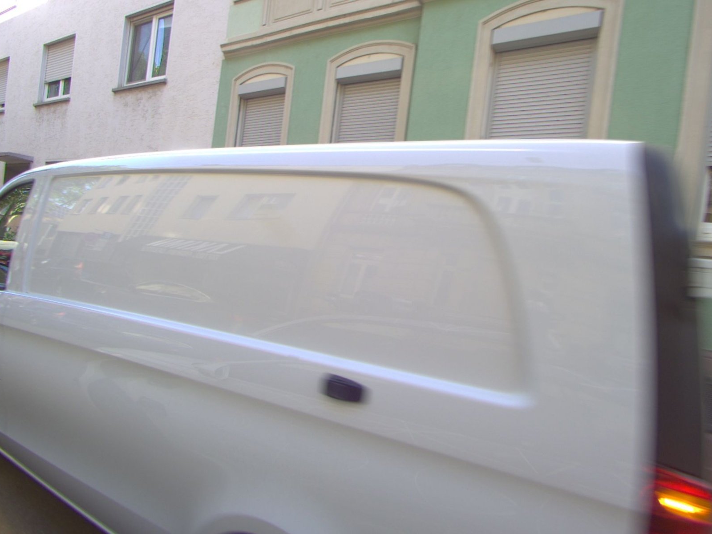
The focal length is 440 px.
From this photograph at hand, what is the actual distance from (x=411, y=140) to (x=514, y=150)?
27cm

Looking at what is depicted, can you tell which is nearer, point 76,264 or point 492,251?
point 492,251

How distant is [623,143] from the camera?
1.06 metres

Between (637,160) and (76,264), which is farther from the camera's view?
(76,264)

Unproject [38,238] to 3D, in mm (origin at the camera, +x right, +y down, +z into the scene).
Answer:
(-1569, -133, 2243)

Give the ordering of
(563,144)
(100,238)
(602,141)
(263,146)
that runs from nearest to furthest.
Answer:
(602,141) → (563,144) → (263,146) → (100,238)

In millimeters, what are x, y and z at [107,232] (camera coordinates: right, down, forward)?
(-1025, -136, 1869)

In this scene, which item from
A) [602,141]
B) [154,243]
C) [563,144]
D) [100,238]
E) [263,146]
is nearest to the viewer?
[602,141]

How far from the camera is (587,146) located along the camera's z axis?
1.08m

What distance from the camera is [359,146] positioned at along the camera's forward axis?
1.32 metres

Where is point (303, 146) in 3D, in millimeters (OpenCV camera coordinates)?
(-150, -332, 1284)

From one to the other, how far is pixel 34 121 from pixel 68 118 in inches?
69.8

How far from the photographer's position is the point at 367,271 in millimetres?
1186

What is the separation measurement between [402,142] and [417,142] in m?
0.05

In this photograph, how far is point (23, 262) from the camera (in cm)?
226

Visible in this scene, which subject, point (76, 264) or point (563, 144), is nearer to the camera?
point (563, 144)

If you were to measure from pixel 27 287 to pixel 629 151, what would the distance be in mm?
2566

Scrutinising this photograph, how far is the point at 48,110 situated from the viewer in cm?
1068

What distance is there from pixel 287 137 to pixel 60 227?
143 centimetres

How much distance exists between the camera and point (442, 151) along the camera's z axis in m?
1.31

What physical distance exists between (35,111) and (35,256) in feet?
37.4

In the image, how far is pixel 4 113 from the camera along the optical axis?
478 inches

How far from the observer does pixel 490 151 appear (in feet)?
4.10
